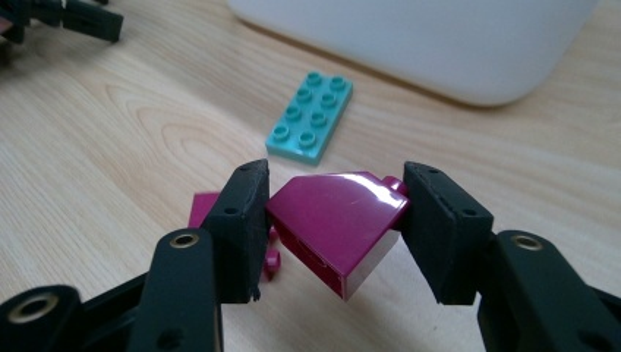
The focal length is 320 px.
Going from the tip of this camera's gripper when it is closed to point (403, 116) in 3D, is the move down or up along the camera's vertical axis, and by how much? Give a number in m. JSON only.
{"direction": "up", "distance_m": 0.042}

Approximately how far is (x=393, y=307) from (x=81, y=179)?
0.629ft

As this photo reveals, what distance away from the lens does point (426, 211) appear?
85mm

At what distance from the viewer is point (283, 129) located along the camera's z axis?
7.11 inches

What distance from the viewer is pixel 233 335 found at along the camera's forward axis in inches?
5.28

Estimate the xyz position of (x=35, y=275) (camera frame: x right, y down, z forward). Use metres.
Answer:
(-0.139, 0.050, 0.160)

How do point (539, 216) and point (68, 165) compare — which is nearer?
point (539, 216)

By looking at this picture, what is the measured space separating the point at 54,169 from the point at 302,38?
18.4 cm

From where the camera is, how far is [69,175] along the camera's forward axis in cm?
19.6

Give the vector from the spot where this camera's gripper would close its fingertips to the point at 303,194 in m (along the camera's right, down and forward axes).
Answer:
(-0.011, -0.001, -0.015)

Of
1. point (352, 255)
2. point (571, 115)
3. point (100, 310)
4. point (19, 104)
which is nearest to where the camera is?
point (100, 310)

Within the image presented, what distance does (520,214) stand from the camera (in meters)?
0.15

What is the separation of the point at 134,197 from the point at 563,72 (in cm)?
27.3

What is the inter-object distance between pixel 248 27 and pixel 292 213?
226mm

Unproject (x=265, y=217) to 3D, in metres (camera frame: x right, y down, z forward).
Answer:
(-0.013, 0.013, 0.097)

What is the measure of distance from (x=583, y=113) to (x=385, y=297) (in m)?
0.16

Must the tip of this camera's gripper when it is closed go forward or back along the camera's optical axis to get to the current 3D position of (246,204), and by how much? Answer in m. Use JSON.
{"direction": "back", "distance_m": 0.034}

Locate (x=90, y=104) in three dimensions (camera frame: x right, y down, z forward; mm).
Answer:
(-162, -52, 233)

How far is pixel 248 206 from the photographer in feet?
0.25

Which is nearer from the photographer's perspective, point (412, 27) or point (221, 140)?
point (412, 27)

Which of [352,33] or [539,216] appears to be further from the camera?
[352,33]

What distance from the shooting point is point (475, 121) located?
0.18 m

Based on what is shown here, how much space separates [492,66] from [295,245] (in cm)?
13.9

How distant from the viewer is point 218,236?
0.07m

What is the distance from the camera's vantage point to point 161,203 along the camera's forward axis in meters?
0.18

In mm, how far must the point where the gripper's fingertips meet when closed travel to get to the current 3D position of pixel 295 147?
70

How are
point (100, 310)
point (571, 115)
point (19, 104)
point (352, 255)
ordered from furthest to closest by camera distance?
point (19, 104) > point (571, 115) > point (352, 255) > point (100, 310)
